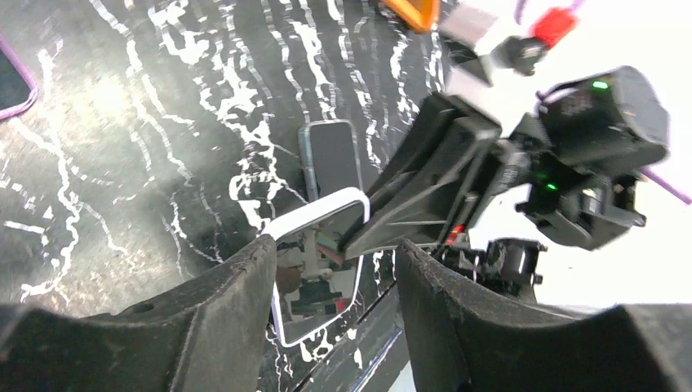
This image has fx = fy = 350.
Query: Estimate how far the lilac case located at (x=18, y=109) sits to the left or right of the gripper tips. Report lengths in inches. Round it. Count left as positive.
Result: +7
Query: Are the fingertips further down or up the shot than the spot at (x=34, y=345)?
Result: Up
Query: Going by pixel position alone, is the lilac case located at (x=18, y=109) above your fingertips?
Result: Yes
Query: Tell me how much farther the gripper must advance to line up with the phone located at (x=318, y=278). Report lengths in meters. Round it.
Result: 0.03
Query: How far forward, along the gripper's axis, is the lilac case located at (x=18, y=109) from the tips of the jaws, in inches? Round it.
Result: 3
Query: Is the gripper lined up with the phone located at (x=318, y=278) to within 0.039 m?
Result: No
